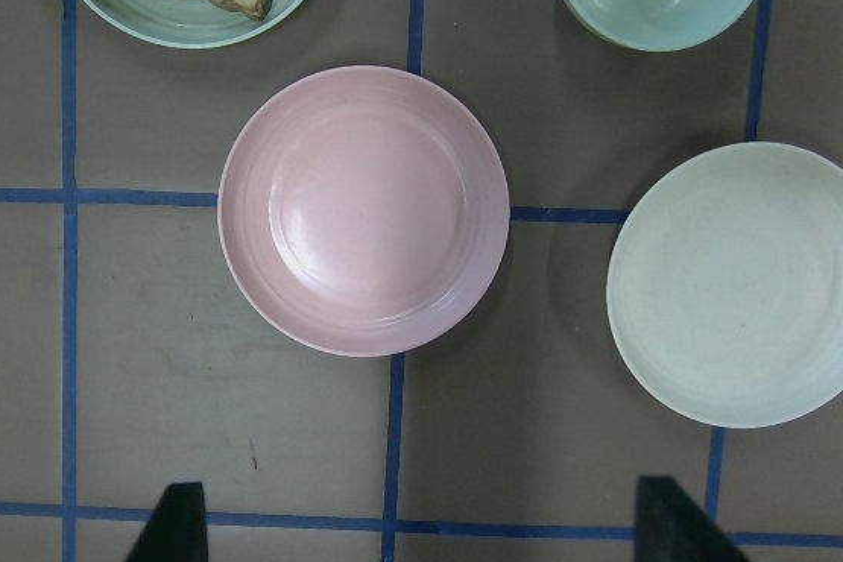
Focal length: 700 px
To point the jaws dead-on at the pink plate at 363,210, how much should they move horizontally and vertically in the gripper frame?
left by 1.1 cm, up by 4.4 cm
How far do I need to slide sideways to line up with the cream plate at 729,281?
right by 25.2 cm
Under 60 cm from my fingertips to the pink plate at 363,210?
yes
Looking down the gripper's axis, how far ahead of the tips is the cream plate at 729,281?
34.4 cm
